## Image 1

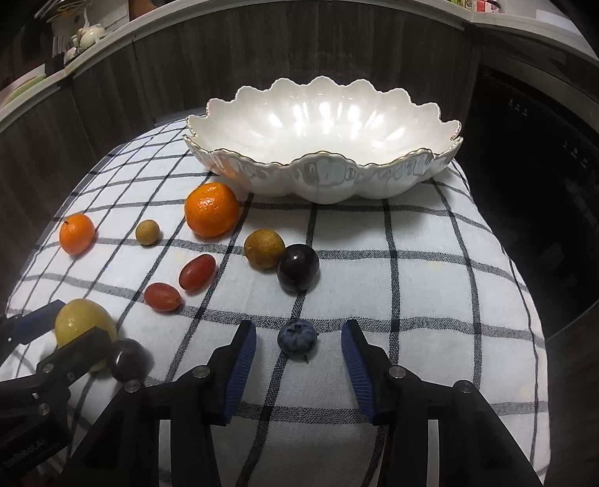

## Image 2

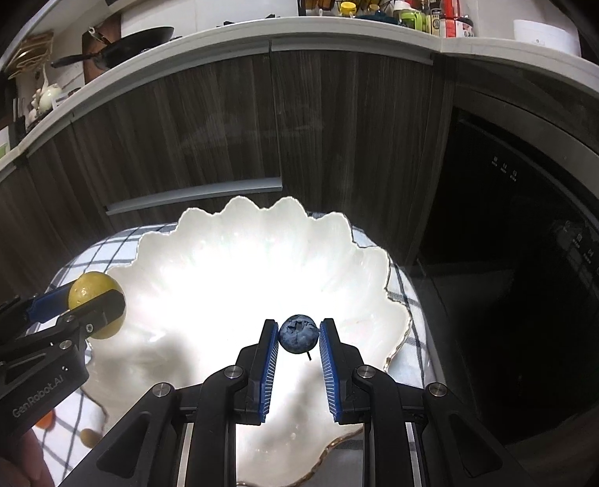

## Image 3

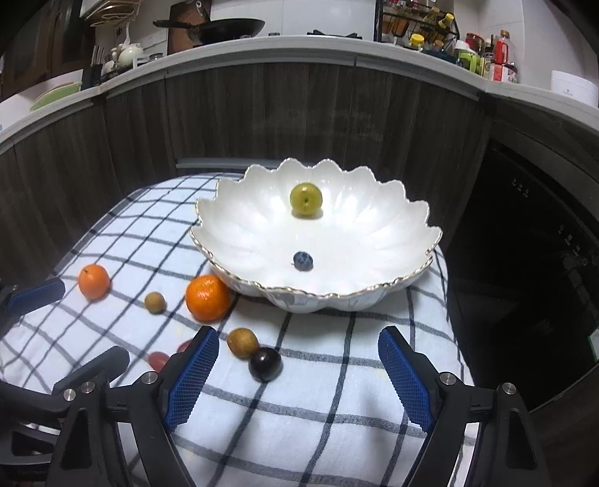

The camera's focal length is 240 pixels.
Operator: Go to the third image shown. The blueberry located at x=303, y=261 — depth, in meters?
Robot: 0.265 metres
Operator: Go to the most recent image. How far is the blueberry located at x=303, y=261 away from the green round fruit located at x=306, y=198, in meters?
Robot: 0.116 metres
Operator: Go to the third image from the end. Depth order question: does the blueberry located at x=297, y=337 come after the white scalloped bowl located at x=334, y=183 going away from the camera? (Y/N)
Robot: N
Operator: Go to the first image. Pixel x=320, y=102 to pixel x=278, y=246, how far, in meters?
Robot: 0.277 metres
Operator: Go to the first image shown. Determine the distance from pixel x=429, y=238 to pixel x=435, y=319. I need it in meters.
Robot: 0.069 metres
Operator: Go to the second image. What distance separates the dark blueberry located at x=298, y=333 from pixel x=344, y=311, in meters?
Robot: 0.109 metres
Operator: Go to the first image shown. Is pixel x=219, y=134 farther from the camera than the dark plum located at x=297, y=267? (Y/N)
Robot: Y
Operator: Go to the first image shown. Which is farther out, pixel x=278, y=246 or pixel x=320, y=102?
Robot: Pixel x=320, y=102
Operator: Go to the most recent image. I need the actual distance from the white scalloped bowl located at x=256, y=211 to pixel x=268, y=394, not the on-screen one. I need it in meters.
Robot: 0.254 metres
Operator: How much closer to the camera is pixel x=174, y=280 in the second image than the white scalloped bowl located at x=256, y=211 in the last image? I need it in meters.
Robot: 0.098 metres
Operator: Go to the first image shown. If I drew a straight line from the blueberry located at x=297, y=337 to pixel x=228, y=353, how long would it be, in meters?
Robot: 0.043 metres
